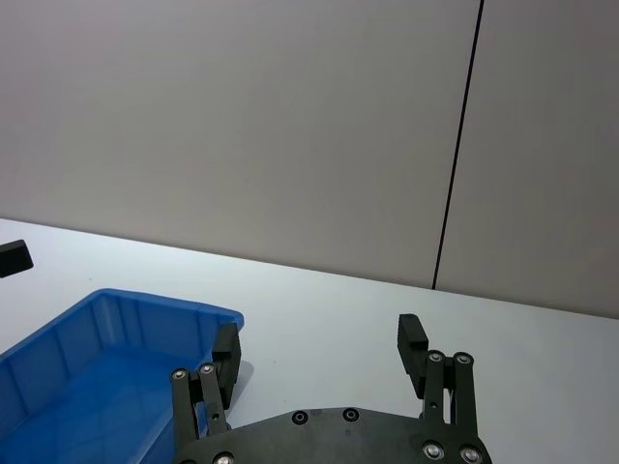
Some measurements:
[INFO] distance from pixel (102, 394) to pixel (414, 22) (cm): 53
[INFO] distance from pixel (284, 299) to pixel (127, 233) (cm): 36
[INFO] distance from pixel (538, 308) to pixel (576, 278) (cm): 6
